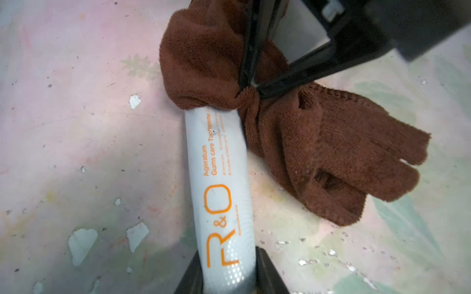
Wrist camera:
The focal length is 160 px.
Based on the image, should the gripper go right or left to steer clear of the brown cloth at (331, 143)?
Left
When the brown cloth at (331, 143) is moved to the white toothpaste tube at (221, 198), is the motion up or down in the image?
Down
in the frame, does the brown cloth at (331, 143) sit left or right of the white toothpaste tube at (221, 198)?
Right
